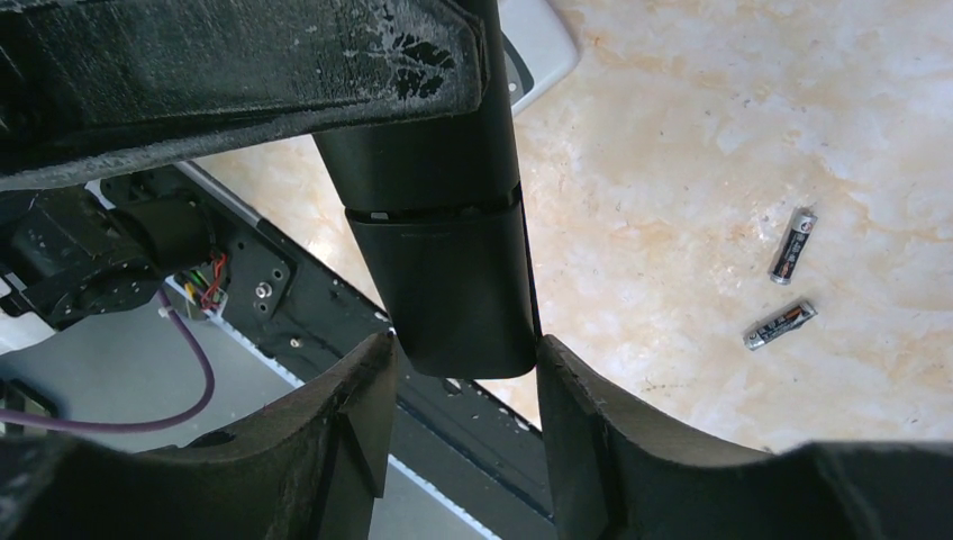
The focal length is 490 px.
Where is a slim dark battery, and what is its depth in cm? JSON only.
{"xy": [802, 224], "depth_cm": 26.8}
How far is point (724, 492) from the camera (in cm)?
4.3
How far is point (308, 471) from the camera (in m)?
0.068
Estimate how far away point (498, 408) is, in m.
0.390
